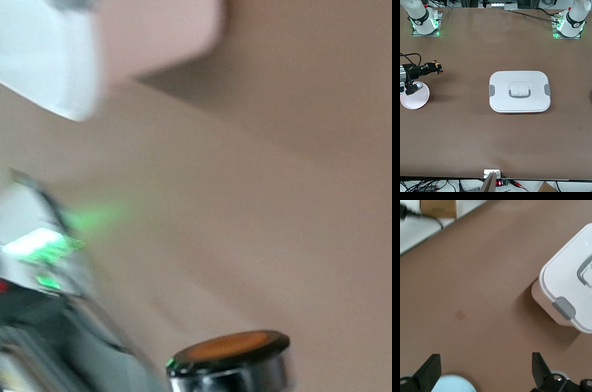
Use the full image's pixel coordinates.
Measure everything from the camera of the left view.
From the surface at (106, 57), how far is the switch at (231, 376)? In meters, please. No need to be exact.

0.30 meters

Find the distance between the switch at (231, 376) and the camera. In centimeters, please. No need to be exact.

13 centimeters

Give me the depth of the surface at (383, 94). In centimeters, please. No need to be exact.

36 centimeters

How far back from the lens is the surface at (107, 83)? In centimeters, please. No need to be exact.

40 centimeters

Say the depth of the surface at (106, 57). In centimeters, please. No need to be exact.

39 centimeters

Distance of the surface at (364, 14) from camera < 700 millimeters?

Yes

